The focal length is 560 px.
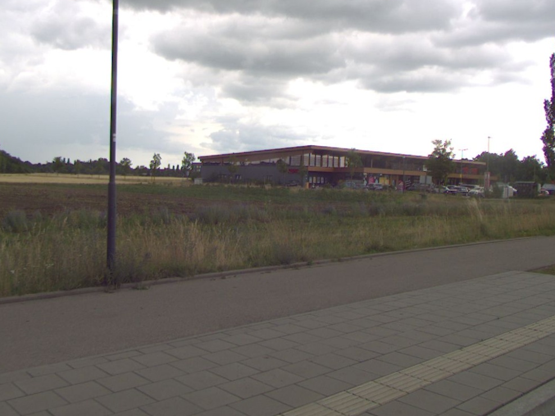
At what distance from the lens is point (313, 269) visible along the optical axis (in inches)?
353

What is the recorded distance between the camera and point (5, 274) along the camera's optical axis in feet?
21.2

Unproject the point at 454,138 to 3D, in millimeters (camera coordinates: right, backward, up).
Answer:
(21586, -71106, 8232)

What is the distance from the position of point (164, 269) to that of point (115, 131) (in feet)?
6.59

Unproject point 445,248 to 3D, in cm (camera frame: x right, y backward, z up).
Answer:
(353, -1231, -83)

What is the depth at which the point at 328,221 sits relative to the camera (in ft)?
72.1

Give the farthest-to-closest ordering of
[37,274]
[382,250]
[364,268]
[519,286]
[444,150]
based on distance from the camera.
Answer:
[444,150], [382,250], [364,268], [519,286], [37,274]

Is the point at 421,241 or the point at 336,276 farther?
the point at 421,241

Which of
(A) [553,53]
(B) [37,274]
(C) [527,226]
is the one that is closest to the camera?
(B) [37,274]

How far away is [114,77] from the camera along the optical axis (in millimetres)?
7045

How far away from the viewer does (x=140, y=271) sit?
24.6 ft

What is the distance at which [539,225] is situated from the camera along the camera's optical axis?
18.0 metres

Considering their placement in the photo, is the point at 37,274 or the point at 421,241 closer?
the point at 37,274

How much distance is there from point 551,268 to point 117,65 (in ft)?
25.0

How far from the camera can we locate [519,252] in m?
11.8

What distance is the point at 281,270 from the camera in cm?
886

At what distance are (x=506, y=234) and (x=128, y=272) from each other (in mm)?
11660

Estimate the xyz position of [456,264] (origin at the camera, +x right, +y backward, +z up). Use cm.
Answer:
(300, -985, -92)

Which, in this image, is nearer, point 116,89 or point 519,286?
point 116,89

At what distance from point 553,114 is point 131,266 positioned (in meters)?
62.5

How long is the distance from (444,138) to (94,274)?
69025 millimetres

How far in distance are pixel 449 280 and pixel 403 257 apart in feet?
7.75

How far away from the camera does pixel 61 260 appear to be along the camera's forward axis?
7092 millimetres
